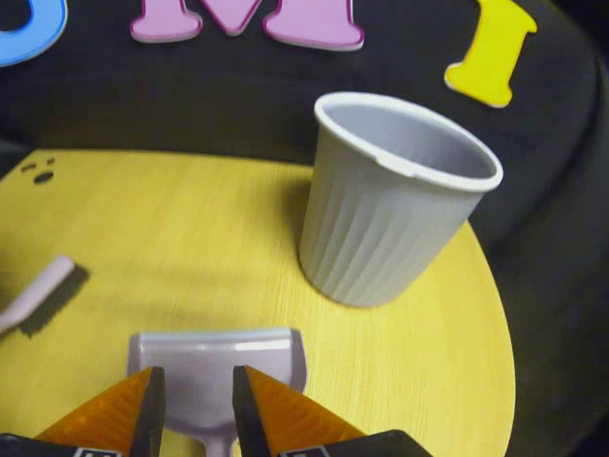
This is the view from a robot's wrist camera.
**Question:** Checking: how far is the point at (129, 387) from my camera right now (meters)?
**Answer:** 0.102 m.

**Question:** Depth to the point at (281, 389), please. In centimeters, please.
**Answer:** 12.1 cm.

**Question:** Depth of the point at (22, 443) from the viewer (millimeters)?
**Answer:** 39 mm.

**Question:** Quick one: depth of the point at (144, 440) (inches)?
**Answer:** 2.7 in.

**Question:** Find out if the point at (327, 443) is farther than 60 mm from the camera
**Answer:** Yes.

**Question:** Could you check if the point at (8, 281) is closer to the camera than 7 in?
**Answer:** No.

